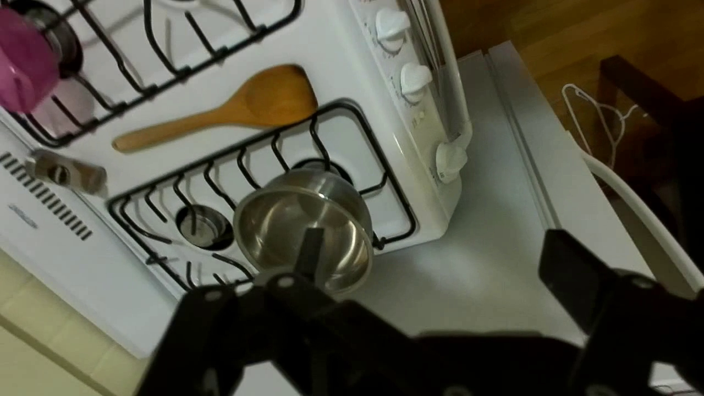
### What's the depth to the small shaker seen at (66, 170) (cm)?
approx. 58.2 centimetres

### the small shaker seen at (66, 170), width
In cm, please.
approx. 4.3 centimetres

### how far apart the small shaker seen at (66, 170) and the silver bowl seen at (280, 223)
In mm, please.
approx. 326 millimetres

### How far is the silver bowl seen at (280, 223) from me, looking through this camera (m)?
approx. 0.542 metres

